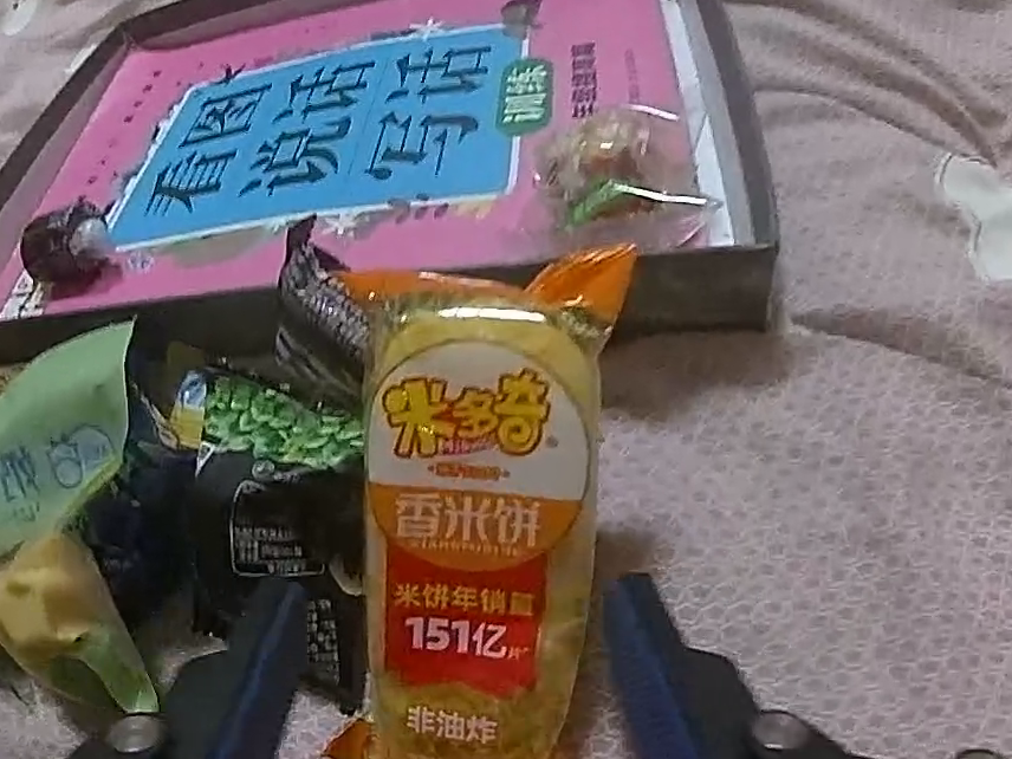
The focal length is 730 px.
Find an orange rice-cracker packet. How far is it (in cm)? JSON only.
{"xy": [475, 547], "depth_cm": 11.3}
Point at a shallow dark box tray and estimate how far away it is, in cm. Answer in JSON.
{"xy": [753, 193], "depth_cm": 16.8}
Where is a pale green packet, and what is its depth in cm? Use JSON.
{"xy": [44, 488], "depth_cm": 14.2}
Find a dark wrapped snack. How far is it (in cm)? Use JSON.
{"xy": [64, 248], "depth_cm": 23.6}
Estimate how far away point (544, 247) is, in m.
0.202
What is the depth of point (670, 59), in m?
0.237
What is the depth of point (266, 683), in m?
0.092
